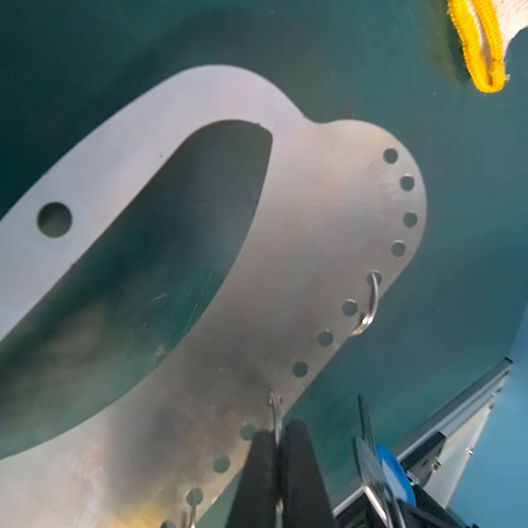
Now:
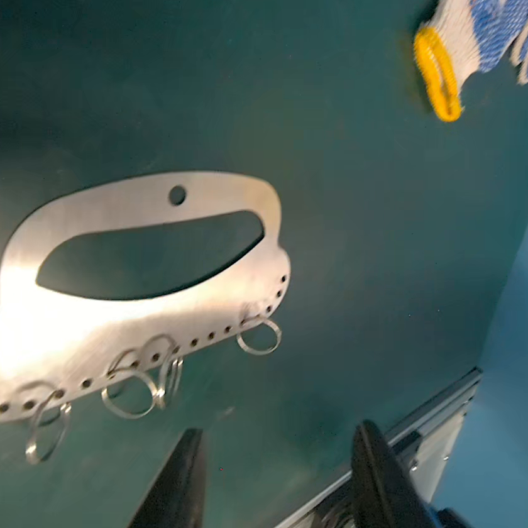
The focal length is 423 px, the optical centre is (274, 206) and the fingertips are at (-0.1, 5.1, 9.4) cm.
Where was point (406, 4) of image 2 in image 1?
out of view
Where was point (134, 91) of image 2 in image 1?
[32, 74]
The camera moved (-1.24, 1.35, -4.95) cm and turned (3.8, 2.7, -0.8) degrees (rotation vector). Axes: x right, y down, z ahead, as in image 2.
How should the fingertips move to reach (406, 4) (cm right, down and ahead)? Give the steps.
In image 1: out of view, so can't triangulate
Estimated depth ≈ 23.0 cm
Right of the camera ≈ 7.2 cm
Down from the camera ≈ -10.3 cm
Offset = (right, down, depth) − fingertips = (7.2, -10.3, 23.0) − (-0.1, 5.1, 9.4) = (7.3, -15.4, 13.6) cm
Would closing now pinch that exact spot? no
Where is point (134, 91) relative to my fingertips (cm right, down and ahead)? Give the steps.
In image 1: (32, 74)
Lens distortion: small
Without the rotation = (32, 74) rotated by (-3.8, -2.7, 0.8) degrees = (11, 97)
Shift in x = 11 − 134 = -123 px
Pixels from centre = 11 − 274 = -263 px
Depth = (focal length × move right − pixels from centre × move ahead) / shift = (423 × (-1.24) − (-263) × (-4.95)) / (-123) = (-524.52 − 1301.85) / (-123) = -1826.37 / (-123) = 14.8 cm
Right of the camera ≈ -4.9 cm
Down from the camera ≈ -3.8 cm
Offset = (right, down, depth) − fingertips = (-4.9, -3.8, 14.8) − (-0.1, 5.1, 9.4) = (-4.8, -8.9, 5.4) cm
Would closing now pinch that exact spot? no
